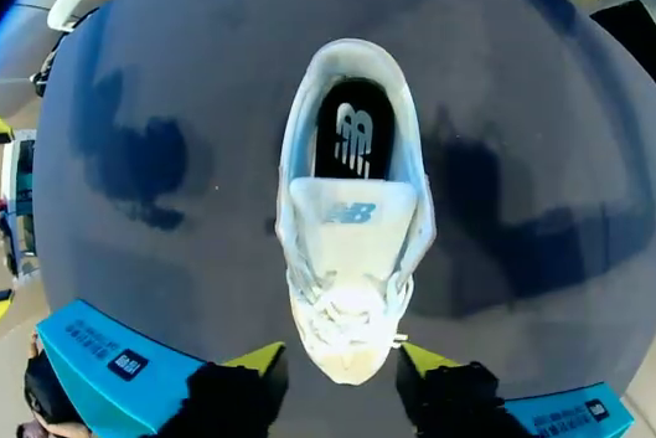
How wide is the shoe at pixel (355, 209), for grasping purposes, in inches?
4

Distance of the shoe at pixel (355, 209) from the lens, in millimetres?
136

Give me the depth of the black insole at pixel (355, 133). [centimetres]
19

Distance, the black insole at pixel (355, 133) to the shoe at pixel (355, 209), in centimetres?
9

